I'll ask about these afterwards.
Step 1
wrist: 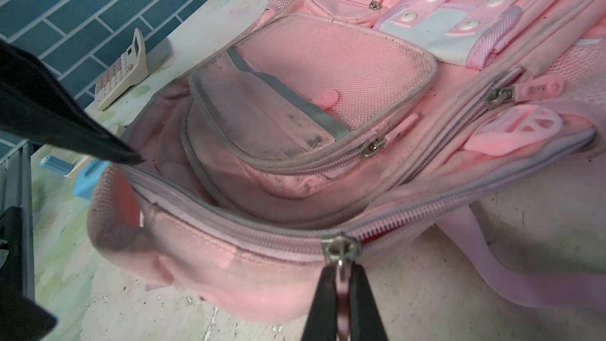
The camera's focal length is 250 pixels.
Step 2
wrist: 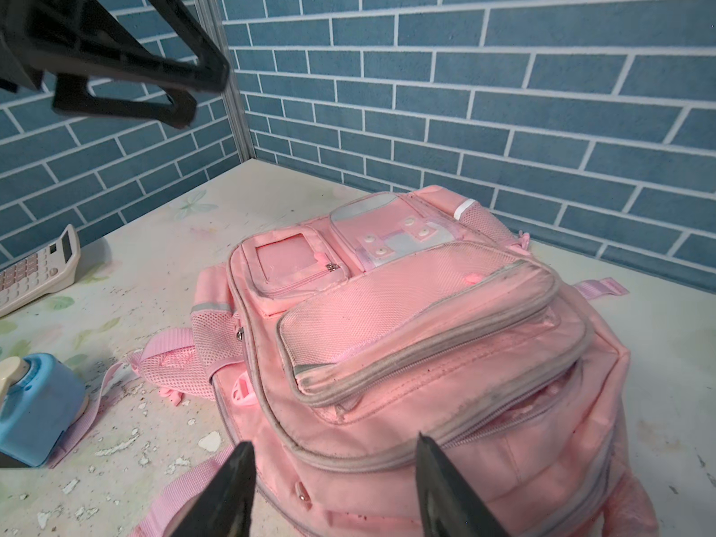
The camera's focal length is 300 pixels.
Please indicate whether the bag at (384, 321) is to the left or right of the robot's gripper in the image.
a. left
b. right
b. right

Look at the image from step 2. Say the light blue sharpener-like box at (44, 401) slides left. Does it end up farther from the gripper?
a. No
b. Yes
b. Yes

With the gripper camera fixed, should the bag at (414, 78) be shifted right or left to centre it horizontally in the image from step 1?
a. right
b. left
b. left

